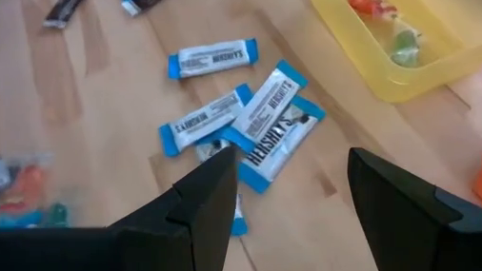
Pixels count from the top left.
Q: Estimate how much forward motion is left before the fingertips draw level with the yellow tub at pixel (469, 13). [cm] Round it. Format: JSON
A: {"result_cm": 21}
Q: left or right for the yellow tub
Format: JSON
A: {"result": "right"}
